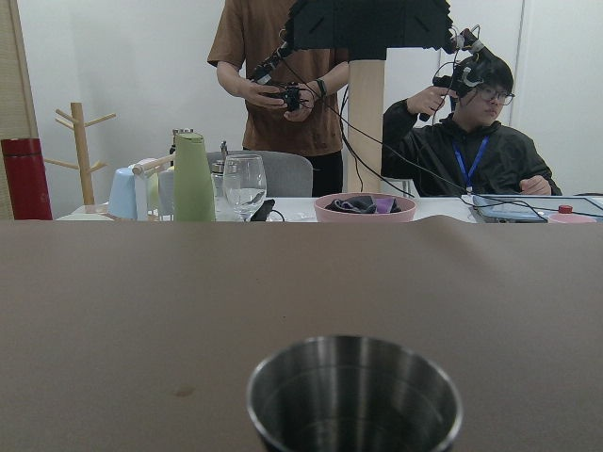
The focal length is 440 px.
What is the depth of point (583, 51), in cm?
244.7
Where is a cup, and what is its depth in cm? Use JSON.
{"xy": [369, 416], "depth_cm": 21.2}
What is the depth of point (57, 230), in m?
0.65
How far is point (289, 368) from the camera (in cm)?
20.7
